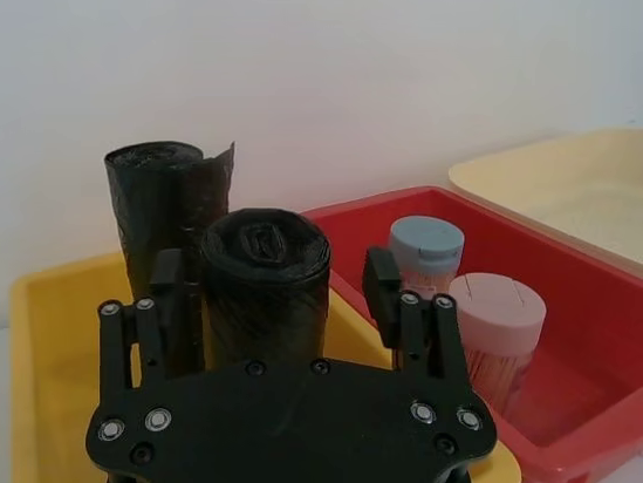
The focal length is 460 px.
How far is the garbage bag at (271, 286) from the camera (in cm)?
14.4
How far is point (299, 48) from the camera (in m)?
0.386
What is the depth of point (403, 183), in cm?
50.2
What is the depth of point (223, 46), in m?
0.356
